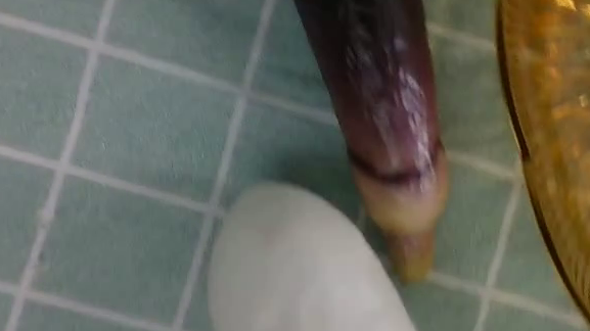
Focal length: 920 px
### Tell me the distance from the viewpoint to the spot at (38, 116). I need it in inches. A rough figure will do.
About 12 in.

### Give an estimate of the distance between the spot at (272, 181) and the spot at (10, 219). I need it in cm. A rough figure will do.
Close to 8 cm.

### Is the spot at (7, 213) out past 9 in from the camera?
Yes.

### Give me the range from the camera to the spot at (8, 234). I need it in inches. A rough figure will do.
12 in from the camera.

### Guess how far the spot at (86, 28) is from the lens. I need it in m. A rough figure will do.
Roughly 0.31 m.

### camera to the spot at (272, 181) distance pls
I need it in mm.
I'd estimate 304 mm.

